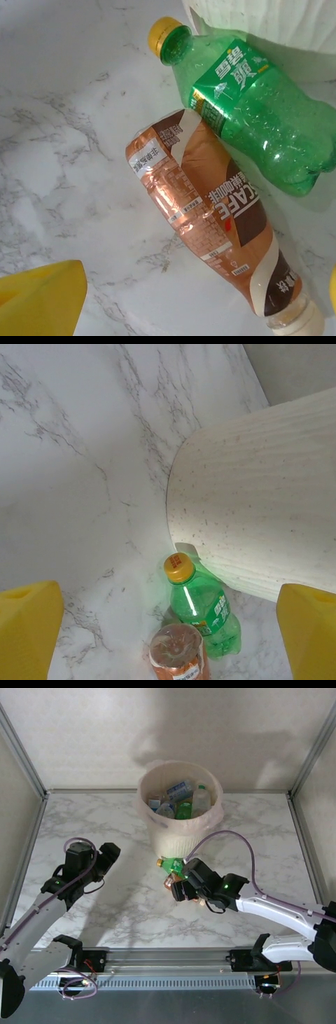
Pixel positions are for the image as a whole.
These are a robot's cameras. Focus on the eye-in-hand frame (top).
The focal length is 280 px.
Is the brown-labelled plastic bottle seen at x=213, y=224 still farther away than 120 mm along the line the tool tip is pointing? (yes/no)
no
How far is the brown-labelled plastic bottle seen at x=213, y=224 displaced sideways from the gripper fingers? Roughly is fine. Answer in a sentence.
Laterally, the brown-labelled plastic bottle seen at x=213, y=224 lies away from the gripper tips by 3 mm right.
